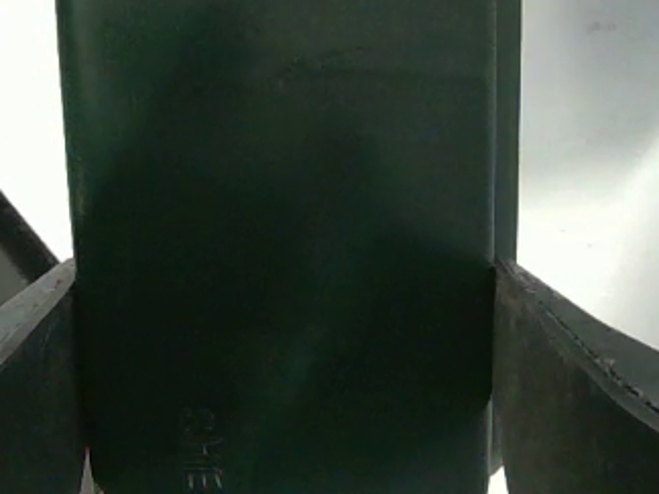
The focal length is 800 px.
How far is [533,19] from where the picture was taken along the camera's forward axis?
224 millimetres

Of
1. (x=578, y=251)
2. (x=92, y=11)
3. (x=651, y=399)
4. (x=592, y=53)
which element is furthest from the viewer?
(x=578, y=251)

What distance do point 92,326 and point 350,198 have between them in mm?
45

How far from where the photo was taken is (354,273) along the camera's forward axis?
129mm

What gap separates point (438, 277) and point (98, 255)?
54 mm

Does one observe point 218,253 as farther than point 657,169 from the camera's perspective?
No

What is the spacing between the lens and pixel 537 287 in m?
0.125

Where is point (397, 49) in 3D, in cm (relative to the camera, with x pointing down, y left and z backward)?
(-3.1, -1.0, -12.2)

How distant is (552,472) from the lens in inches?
4.39

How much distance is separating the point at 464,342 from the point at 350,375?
0.065 feet

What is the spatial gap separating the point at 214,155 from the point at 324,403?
0.148ft

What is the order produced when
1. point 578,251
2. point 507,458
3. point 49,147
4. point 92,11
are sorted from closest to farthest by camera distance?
point 92,11 → point 507,458 → point 578,251 → point 49,147

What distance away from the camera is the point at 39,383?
0.108 m

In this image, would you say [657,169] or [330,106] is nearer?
[330,106]

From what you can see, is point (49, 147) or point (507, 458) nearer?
point (507, 458)

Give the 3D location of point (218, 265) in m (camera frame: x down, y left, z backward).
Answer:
(0.003, 0.017, -0.125)

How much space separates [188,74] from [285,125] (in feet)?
0.055

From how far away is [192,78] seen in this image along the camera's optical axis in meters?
0.118

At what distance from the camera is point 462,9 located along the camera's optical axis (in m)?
0.121

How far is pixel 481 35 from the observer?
12.3 cm

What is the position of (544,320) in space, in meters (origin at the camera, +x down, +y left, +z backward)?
(0.010, -0.030, -0.113)

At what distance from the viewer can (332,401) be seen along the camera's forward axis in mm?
134

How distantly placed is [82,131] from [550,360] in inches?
2.95
